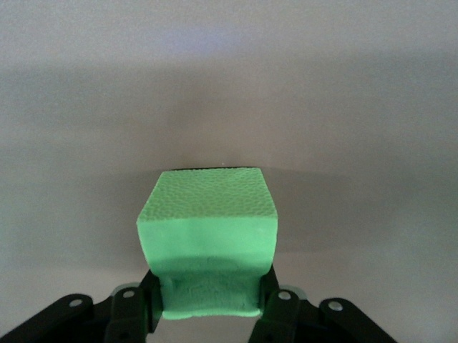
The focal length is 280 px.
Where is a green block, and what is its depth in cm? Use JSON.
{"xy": [207, 221], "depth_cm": 11.8}
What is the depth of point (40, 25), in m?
0.14
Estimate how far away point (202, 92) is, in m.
0.15
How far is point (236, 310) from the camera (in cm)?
13.6
